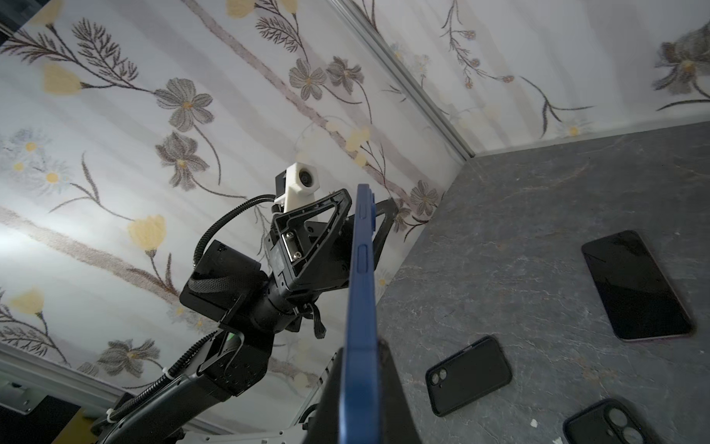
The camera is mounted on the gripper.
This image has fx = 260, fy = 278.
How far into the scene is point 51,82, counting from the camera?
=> Measured from the camera, point 51,82 is 52.5 centimetres away.
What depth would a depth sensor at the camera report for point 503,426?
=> The depth of point 503,426 is 37.4 centimetres.
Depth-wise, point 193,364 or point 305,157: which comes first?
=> In this photo, of point 193,364 and point 305,157, the one closer to the camera is point 193,364.
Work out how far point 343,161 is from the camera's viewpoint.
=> Looking through the camera, point 343,161 is about 74.7 centimetres away.
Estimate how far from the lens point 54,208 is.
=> In camera coordinates, point 54,208 has a depth of 54.8 centimetres.
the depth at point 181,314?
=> In this image, the depth of point 181,314 is roughly 64.6 centimetres.
